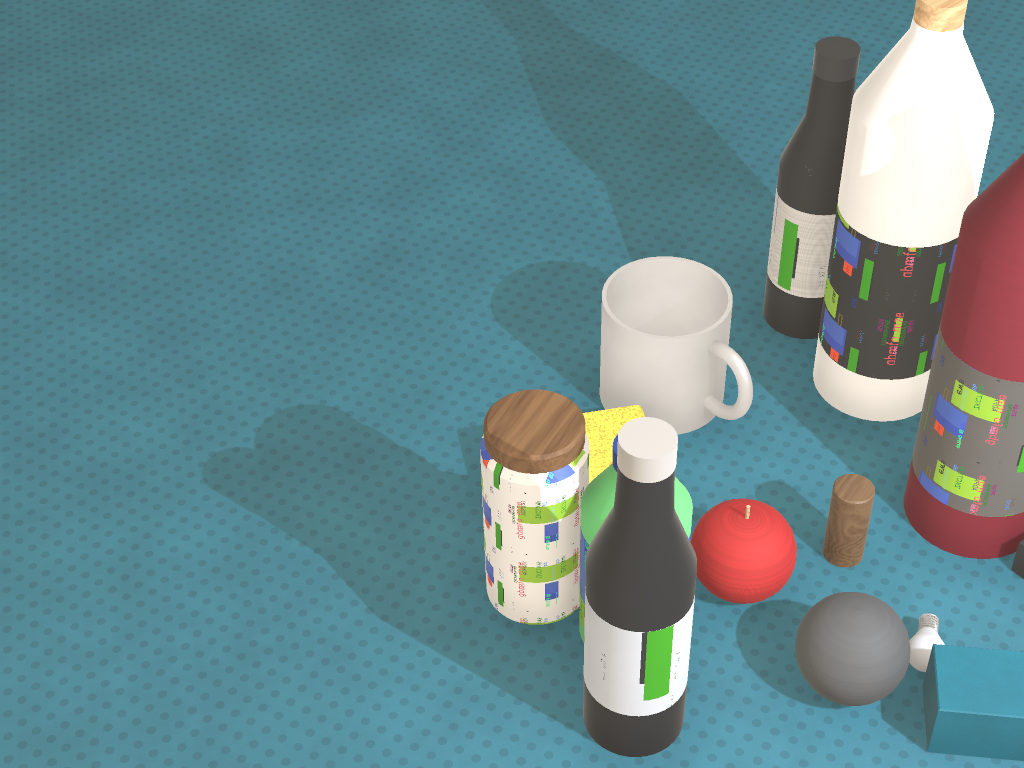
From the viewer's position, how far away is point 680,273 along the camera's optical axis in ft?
3.760

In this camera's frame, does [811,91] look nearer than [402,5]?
Yes

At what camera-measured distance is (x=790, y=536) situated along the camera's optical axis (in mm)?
999

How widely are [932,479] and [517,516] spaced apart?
27.9 centimetres

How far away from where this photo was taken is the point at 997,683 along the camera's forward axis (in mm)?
922

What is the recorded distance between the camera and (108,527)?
1.082 metres

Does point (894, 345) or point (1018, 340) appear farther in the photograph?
point (894, 345)

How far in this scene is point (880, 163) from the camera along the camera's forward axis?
100.8cm

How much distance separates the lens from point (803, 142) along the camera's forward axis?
43.83 inches

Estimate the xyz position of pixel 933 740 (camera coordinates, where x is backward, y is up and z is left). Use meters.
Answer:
(-0.929, -0.205, -0.243)

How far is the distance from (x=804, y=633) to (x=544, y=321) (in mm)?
376

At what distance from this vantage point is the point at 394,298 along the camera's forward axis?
125.5cm

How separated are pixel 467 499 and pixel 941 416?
31.7 centimetres

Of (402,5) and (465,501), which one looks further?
(402,5)

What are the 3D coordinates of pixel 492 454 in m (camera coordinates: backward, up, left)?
(-0.926, -0.041, 0.011)

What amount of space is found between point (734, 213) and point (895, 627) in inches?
19.16

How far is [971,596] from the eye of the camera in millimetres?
1024

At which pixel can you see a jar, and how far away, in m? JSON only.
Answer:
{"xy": [533, 504], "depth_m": 0.932}

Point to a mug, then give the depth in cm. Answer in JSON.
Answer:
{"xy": [670, 364], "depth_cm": 109.1}
